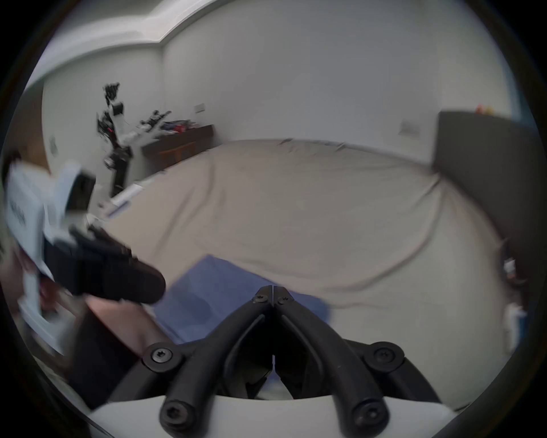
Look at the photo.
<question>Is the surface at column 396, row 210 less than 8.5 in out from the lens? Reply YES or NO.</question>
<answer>NO</answer>
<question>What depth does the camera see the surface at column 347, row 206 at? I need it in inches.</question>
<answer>approx. 16.2 in</answer>
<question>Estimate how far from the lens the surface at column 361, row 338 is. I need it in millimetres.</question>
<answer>approx. 160 mm</answer>
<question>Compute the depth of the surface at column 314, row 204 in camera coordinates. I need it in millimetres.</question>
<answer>approx. 428 mm</answer>
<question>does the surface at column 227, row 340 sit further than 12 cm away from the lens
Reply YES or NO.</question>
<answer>NO</answer>
